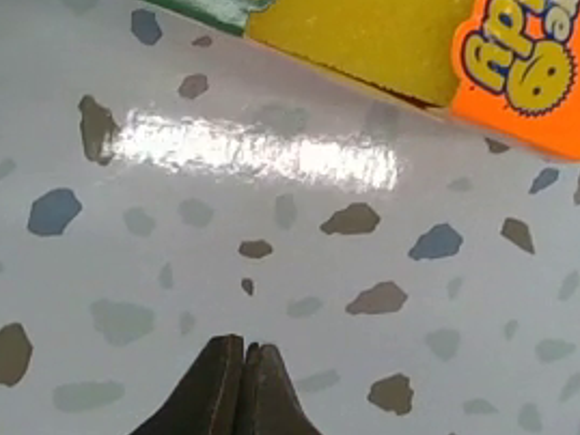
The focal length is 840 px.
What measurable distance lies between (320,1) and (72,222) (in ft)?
0.348

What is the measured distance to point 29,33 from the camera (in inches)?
8.38

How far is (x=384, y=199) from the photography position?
0.860ft

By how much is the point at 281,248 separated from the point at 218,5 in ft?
0.366

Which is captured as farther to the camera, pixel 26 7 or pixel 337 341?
pixel 337 341

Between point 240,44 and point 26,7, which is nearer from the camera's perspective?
point 26,7

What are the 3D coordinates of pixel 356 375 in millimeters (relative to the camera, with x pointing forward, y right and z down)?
(284, 23, 53)

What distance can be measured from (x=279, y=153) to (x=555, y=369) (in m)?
0.142

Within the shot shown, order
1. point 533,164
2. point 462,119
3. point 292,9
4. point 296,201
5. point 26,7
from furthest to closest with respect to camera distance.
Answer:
point 533,164 > point 296,201 > point 26,7 > point 462,119 > point 292,9

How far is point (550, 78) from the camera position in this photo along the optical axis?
7.30 inches

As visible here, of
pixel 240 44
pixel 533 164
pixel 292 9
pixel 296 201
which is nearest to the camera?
pixel 292 9

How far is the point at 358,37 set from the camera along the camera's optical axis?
0.170m

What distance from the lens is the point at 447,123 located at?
259 millimetres

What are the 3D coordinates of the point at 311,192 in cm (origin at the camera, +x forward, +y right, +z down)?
(25.4, 0.7, -0.8)

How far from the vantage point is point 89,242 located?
9.36 inches

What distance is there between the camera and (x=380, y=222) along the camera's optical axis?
0.265 metres

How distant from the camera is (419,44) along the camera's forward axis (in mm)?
174

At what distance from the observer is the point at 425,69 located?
17.7 centimetres

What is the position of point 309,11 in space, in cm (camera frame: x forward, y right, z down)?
(16.4, 0.4, -4.0)

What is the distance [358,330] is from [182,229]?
0.072 m

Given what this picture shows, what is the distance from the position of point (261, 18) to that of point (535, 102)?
0.216ft

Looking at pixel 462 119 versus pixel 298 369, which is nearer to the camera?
pixel 462 119

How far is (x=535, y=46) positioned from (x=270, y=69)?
0.080 m
